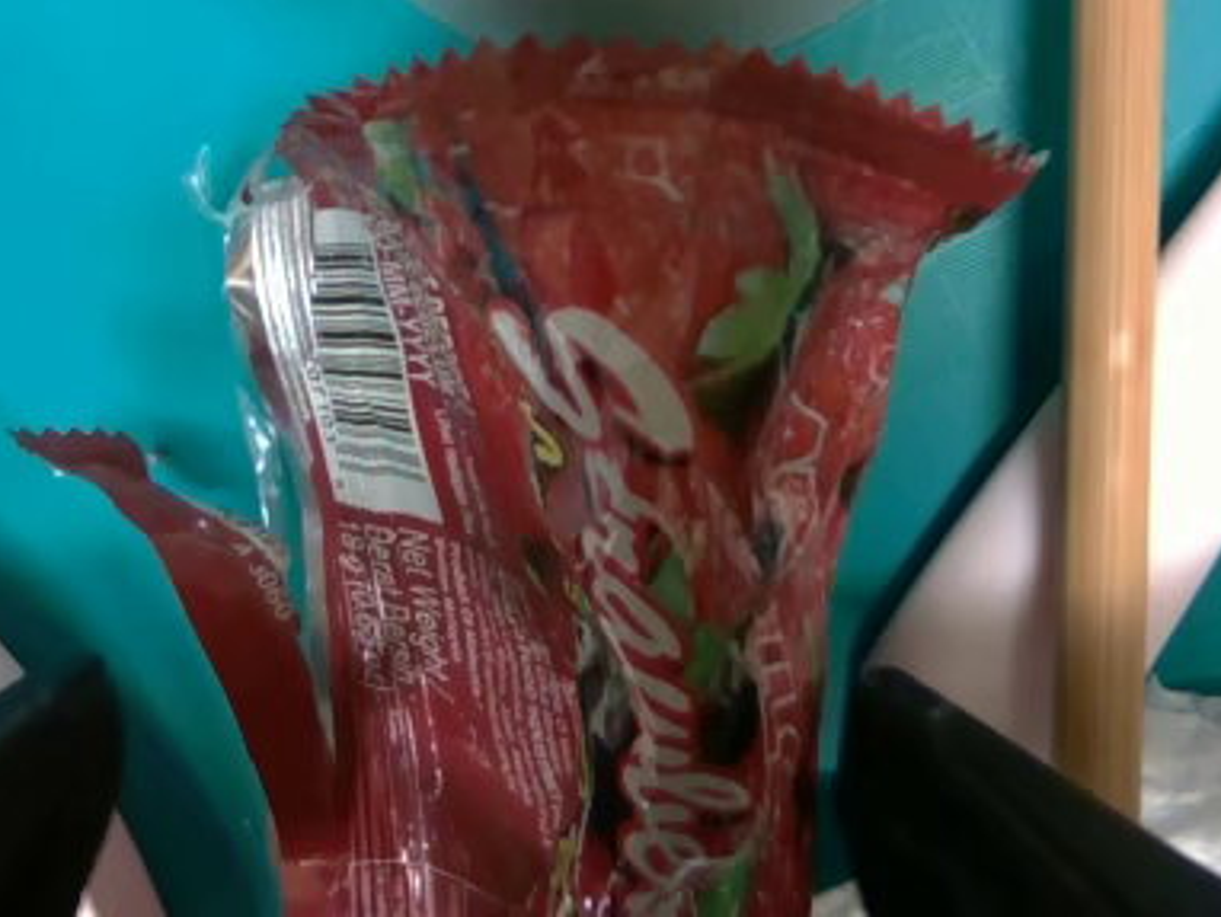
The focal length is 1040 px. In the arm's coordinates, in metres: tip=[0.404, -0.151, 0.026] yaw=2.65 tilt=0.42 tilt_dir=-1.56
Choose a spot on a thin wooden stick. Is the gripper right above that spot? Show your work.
Thin wooden stick: at (1113, 247)
Going straight down, the gripper lands at: (491, 676)
Gap right in the picture ≈ 0.054 m
Gap up in the picture ≈ 0.044 m
Picture right, in the arm's axes = (cos(yaw), sin(yaw)) = (cos(2.65), sin(2.65)) = (-0.882, 0.472)
Picture up, in the arm's axes = (-sin(yaw), cos(yaw)) = (-0.472, -0.882)
Move = gap right · picture right + gap up · picture up = 0.054 · (-0.882, 0.472) + 0.044 · (-0.472, -0.882) = (-0.068, -0.013) m
Goal = tip + move = (0.404, -0.151) + (-0.068, -0.013) = (0.336, -0.164) m
Length of the move = √((-0.068)² + (-0.013)²) = 0.069 m
Lined up (within 0.02 m)? 0.069 ≥ 0.02, so no
